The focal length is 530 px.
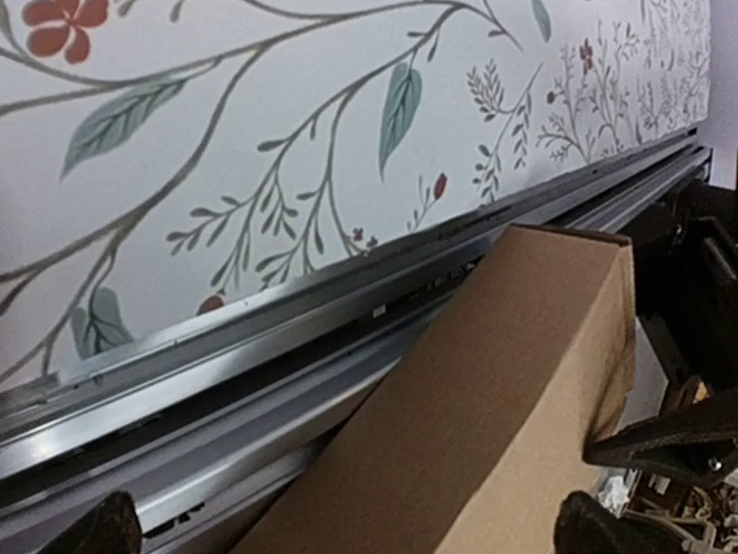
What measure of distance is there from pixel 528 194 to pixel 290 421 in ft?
0.540

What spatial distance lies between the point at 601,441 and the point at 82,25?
206mm

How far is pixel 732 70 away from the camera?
555mm

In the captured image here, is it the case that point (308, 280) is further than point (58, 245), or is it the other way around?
point (308, 280)

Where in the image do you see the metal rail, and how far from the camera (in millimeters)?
(166, 418), 133 millimeters

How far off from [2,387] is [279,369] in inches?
3.44

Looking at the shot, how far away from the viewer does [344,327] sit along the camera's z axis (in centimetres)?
18.2

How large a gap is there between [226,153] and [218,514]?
3.80 inches

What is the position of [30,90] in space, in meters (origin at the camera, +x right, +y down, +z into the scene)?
(-0.059, -0.032, 0.075)

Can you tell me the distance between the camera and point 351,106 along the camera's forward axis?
0.431 feet

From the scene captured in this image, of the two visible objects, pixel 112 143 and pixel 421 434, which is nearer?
pixel 112 143

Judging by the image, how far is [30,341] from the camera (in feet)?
0.282

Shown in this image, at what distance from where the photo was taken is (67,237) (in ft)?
0.286

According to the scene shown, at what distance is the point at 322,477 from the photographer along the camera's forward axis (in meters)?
0.146

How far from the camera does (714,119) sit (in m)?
0.604

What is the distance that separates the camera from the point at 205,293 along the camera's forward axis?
4.47 inches

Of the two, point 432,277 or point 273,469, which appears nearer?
point 273,469

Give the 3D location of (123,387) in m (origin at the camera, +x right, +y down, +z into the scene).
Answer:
(-0.060, 0.028, 0.118)
